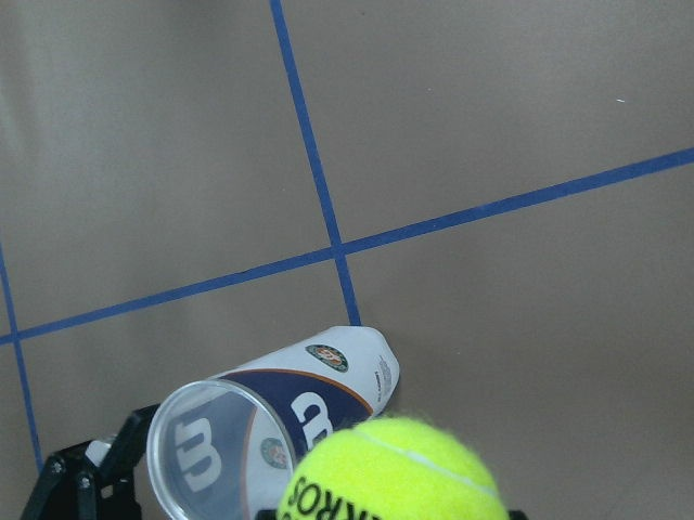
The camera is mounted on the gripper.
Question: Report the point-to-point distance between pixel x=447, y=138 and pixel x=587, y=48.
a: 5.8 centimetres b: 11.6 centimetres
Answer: b

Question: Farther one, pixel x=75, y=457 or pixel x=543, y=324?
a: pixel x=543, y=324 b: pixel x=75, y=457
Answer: a

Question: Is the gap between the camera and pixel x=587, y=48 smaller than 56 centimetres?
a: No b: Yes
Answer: b

